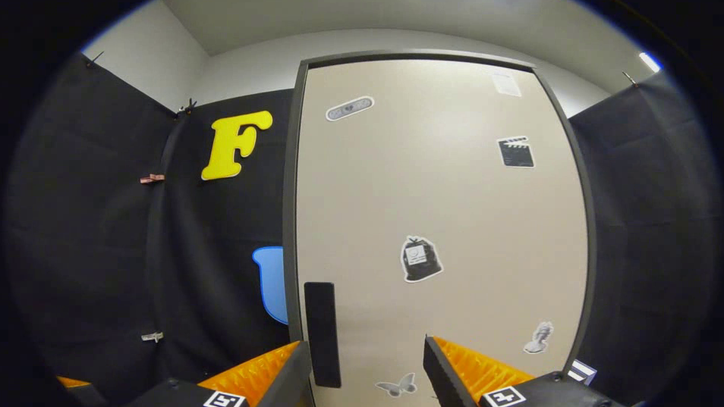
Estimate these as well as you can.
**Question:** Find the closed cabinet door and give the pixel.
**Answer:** [451, 256]

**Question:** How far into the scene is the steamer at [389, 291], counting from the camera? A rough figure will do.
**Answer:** Not in frame

